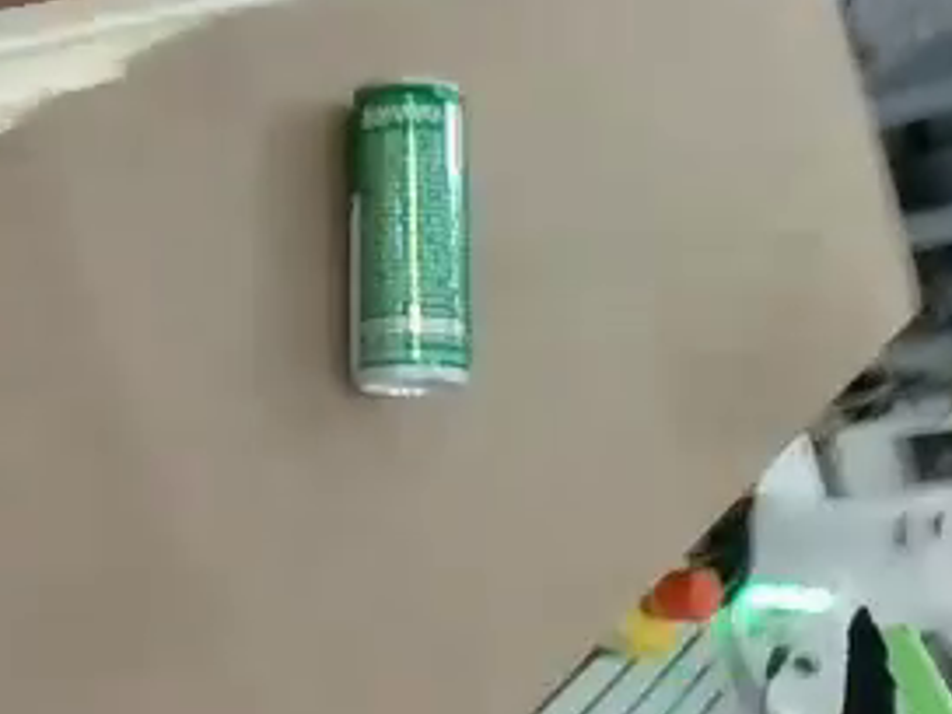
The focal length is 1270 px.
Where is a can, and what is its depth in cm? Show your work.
Position in the image: (407, 236)
Edge pixels: (409, 82), (409, 393)
Size in the image = 393 − 82 = 311 px
Real size ≈ 13.3 cm
Distance from the camera = focal length × real size ÷ size in the image = 1270 × 13.3 ÷ 311 = 54.3 cm
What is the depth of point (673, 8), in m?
0.804
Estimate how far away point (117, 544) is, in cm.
45.6
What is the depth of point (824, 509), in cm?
100.5
